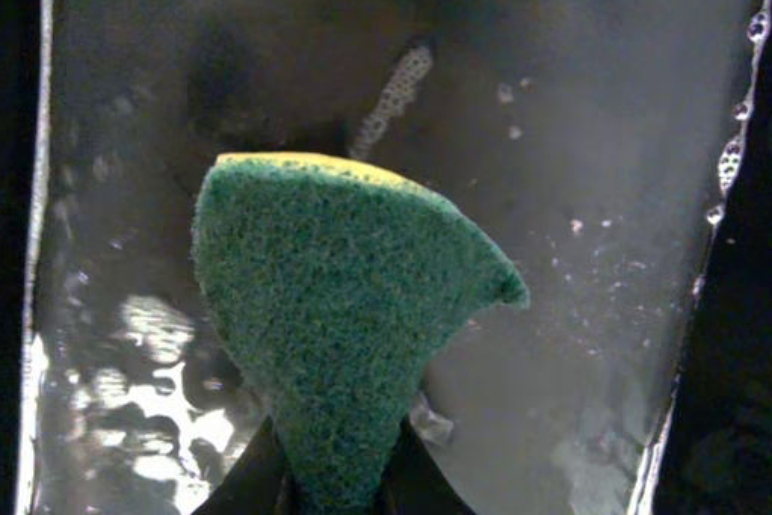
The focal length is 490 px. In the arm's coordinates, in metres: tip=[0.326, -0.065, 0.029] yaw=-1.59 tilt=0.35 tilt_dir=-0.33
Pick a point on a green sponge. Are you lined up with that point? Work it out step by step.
Green sponge: at (333, 320)
Spot straight below the gripper: (331, 418)
Error right in the picture ≈ -0.002 m
Error up in the picture ≈ 0.026 m
Picture right, in the arm's axes = (cos(yaw), sin(yaw)) = (cos(-1.59), sin(-1.59)) = (-0.019, -1.000)
Picture up, in the arm's axes = (-sin(yaw), cos(yaw)) = (1.000, -0.019)
Move = error right × picture right + error up × picture up = -0.002 × (-0.019, -1.000) + 0.026 × (1.000, -0.019) = (0.026, 0.002) m
New position = tip + move = (0.326, -0.065) + (0.026, 0.002) = (0.352, -0.063) m
Length of the move = √(0.026² + 0.002²) = 0.026 m
Lined up (within 0.02 m)? 0.026 ≥ 0.02, so no
